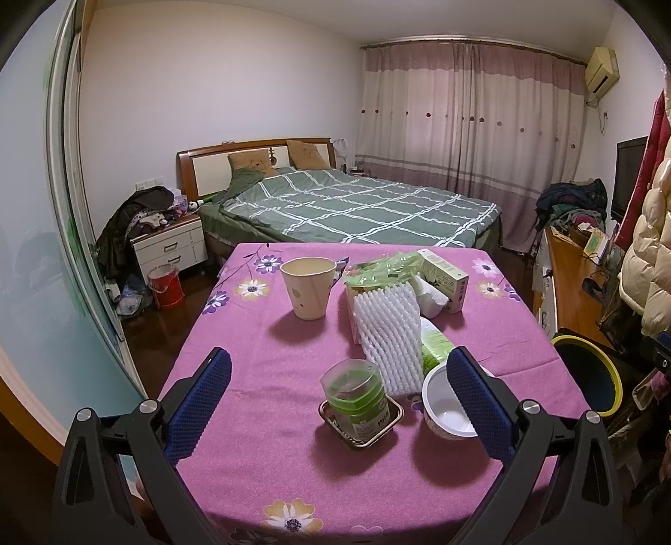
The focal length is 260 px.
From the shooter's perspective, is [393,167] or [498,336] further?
[393,167]

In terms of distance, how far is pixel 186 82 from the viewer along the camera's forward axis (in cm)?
158.3

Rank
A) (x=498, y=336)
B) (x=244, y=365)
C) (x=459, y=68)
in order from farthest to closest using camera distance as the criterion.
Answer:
(x=459, y=68) > (x=498, y=336) > (x=244, y=365)

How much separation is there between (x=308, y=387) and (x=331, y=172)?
2720mm

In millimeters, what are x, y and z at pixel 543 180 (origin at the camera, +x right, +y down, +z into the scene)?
(2293, -1037, 2105)

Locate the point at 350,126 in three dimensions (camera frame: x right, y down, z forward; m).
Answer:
(0.215, -2.030, 3.267)

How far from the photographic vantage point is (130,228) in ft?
4.691

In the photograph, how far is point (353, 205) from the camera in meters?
1.744

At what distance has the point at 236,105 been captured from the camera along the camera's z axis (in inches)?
80.56

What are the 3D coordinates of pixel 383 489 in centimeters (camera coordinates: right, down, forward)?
(4.5, 20.5, 18.3)

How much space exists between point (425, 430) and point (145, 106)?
2.555m

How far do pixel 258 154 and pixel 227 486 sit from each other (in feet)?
8.466

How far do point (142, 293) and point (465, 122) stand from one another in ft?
11.945

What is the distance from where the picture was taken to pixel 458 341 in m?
0.364

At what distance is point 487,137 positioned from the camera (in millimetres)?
2378

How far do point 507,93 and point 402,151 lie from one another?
64.07 inches

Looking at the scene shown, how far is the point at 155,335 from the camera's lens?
4.435 ft

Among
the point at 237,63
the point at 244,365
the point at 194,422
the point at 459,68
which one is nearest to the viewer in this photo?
the point at 194,422

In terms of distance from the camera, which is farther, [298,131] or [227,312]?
[298,131]

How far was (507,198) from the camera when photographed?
244.7cm

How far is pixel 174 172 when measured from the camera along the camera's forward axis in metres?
1.856

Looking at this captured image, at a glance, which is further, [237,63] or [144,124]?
[237,63]

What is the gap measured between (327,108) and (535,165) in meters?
2.580
